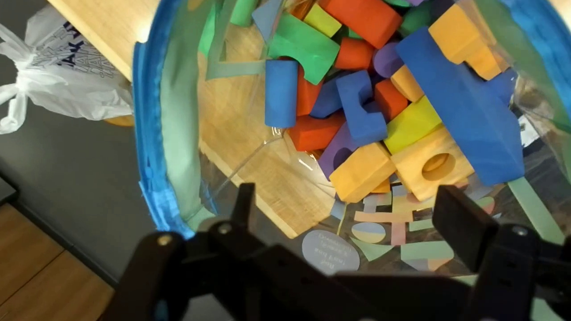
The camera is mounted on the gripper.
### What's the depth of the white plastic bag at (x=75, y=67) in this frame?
71.4 cm

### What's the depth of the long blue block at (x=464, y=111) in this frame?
30.7 cm

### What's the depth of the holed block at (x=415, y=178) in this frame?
37.4 cm

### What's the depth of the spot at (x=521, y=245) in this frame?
10.5 cm

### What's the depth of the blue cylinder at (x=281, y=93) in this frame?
38.0 cm

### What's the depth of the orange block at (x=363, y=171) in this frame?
38.9 cm

